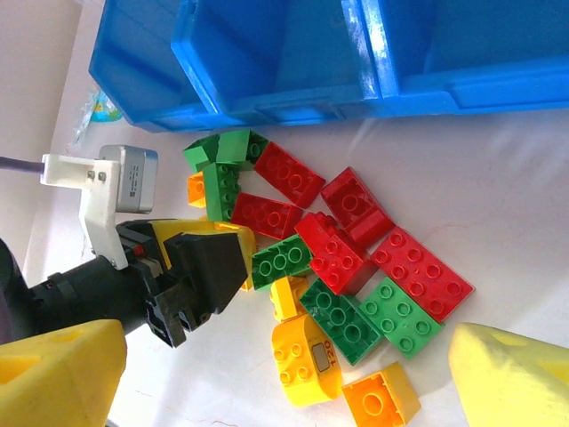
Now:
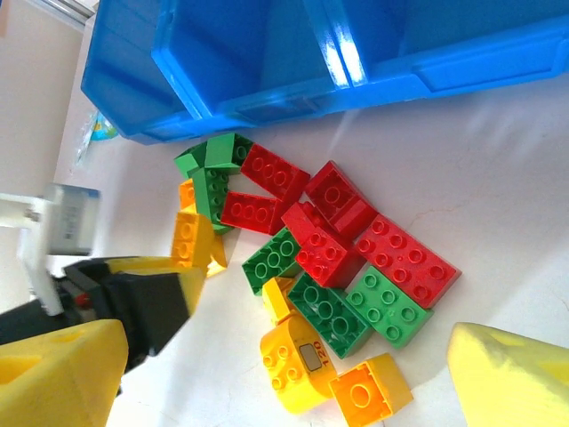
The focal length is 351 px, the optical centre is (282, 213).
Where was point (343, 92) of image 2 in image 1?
[371, 102]
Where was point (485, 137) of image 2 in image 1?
[508, 157]
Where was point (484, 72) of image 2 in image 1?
[516, 95]
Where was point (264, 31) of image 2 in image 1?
[283, 25]
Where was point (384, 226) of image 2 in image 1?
[402, 239]
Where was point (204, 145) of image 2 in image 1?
[215, 139]
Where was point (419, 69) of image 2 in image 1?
[452, 87]
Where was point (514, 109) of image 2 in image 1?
[539, 132]
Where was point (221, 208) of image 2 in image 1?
[232, 206]
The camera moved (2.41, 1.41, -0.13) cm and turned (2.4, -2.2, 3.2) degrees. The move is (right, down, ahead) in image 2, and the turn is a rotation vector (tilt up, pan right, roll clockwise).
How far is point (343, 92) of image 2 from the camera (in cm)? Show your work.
In image 1: (371, 102)
Lens distortion: small
Without the rotation = (371, 102) rotated by (-2.4, 2.2, -3.2) degrees = (378, 112)
Disparity in x = 378 - 343 = 35 px
Pixels from centre = 378 - 282 = 96 px
Depth = (focal length * move right - pixels from centre * move ahead) / disparity = (351 * 2.41 - 96 * (-0.13)) / 35 = (845.91 - (-12.48)) / 35 = 858.39 / 35 = 24.5 cm
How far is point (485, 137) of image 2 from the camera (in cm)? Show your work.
In image 1: (508, 157)
Lens distortion: small
Without the rotation = (508, 157) rotated by (-2.4, 2.2, -3.2) degrees = (523, 158)
Disparity in x = 523 - 485 = 38 px
Pixels from centre = 523 - 282 = 241 px
Depth = (focal length * move right - pixels from centre * move ahead) / disparity = (351 * 2.41 - 241 * (-0.13)) / 38 = (845.91 - (-31.33)) / 38 = 877.24 / 38 = 23.1 cm
